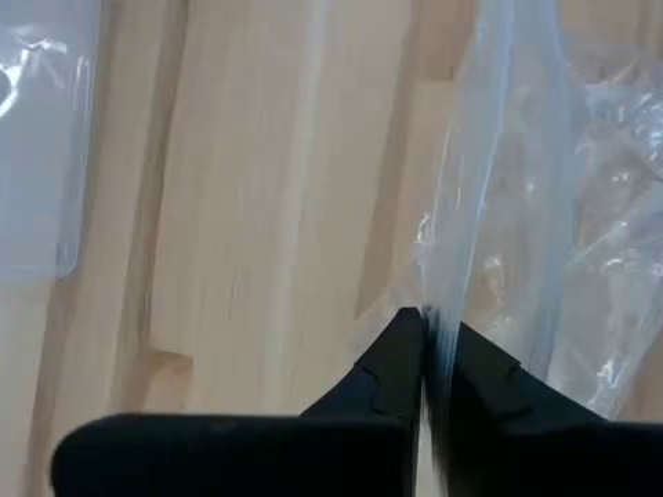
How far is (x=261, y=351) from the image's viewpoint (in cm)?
20.7

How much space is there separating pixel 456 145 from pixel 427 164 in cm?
1.5

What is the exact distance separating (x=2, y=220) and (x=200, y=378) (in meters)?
0.145

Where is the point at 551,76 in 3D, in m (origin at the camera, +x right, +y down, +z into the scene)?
(0.091, -0.071, 0.177)

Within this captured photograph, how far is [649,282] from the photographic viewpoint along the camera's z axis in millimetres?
163

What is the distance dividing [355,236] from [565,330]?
0.309ft

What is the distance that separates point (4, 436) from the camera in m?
0.243

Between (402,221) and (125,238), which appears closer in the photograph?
(402,221)

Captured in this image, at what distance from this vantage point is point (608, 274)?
16.6 centimetres

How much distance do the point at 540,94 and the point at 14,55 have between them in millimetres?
278

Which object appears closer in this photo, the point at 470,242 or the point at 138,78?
the point at 470,242

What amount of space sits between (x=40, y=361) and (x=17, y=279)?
0.045 metres

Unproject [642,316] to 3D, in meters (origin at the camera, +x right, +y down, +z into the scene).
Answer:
(0.121, 0.027, 0.163)

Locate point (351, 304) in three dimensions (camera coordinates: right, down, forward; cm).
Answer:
(0.9, 2.5, 19.7)

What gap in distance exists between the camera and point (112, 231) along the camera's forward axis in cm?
23.5

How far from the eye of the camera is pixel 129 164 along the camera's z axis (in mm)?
235

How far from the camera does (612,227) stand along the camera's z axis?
0.168 metres

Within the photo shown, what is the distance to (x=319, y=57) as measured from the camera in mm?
210

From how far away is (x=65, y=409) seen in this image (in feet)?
0.767

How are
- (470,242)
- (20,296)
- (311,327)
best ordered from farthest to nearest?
(20,296) → (311,327) → (470,242)

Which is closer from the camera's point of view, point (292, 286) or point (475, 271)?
point (475, 271)

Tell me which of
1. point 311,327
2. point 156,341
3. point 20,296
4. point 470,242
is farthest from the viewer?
point 20,296

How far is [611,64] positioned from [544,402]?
0.173 m
